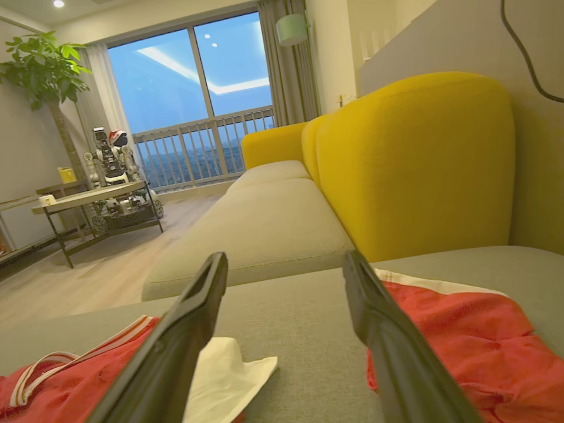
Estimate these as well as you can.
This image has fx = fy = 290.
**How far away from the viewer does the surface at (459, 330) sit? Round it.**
It's 0.28 meters away.

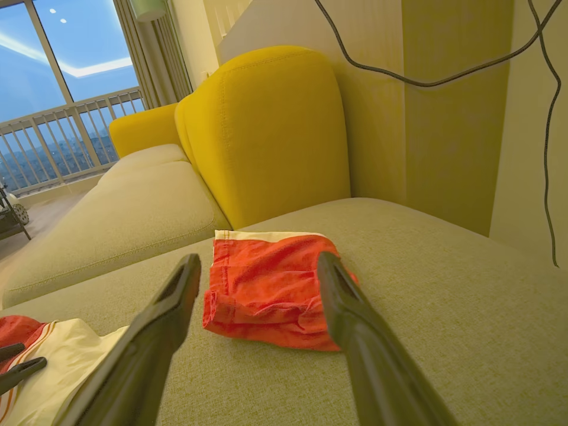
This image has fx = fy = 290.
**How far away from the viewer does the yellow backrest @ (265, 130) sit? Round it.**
It's 0.59 meters away.

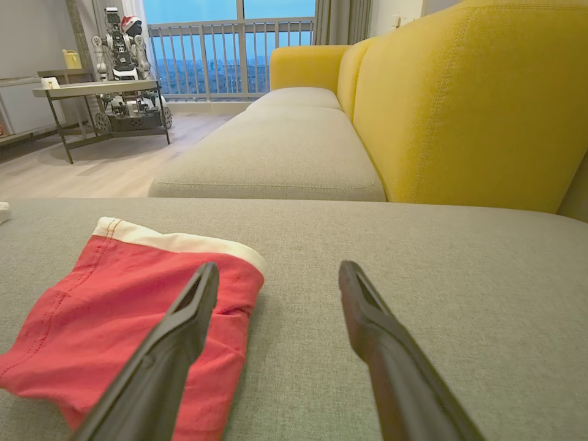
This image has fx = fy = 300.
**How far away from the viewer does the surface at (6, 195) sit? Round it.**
It's 1.42 meters away.

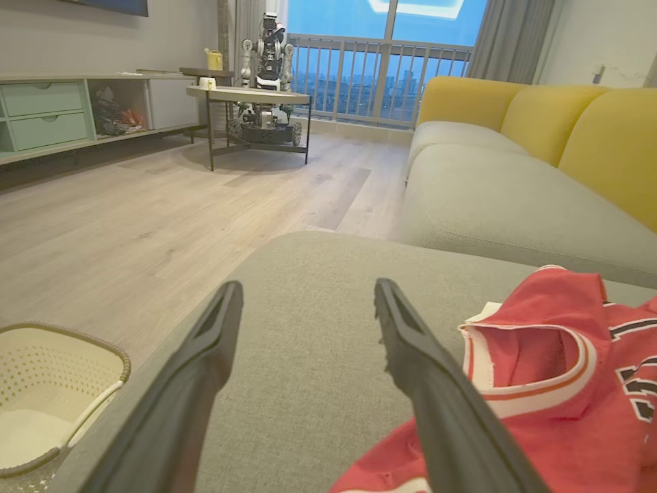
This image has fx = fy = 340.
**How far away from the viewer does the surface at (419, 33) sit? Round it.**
It's 3.08 meters away.

